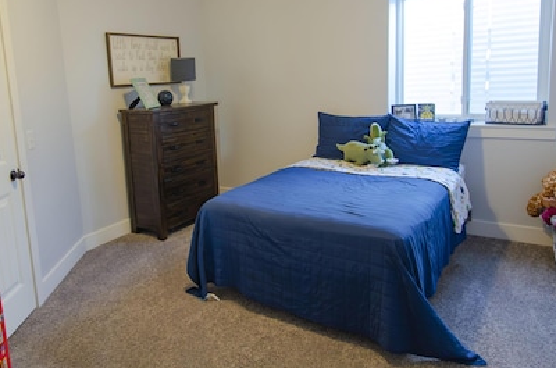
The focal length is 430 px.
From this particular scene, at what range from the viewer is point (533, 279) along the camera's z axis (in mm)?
3061

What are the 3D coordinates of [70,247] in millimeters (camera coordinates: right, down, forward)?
(-1606, 494, 3198)

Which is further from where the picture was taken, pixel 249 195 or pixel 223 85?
pixel 223 85

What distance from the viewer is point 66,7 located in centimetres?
309

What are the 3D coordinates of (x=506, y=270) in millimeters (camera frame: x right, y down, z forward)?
(1491, 554, 3195)

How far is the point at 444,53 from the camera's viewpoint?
3775 mm

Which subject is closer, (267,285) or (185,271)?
(267,285)

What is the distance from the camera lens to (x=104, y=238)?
144 inches

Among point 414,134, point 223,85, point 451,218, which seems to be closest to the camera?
point 451,218

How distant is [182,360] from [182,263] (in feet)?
3.72

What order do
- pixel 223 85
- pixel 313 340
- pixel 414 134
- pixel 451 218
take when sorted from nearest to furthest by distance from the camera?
pixel 313 340 → pixel 451 218 → pixel 414 134 → pixel 223 85

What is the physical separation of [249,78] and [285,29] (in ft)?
2.05

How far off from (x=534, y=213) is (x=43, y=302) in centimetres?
334

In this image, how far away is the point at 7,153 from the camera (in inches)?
90.7

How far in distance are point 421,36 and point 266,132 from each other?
1689mm

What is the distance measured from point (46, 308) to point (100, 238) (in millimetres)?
1032

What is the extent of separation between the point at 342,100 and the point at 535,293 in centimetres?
204

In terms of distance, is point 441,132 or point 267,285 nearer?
point 267,285

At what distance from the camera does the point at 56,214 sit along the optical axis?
298cm

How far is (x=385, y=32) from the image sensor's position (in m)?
3.73

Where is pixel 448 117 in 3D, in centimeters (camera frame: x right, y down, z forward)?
(141, -58, 387)

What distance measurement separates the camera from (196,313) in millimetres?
2619

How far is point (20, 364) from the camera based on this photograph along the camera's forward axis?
83.6 inches
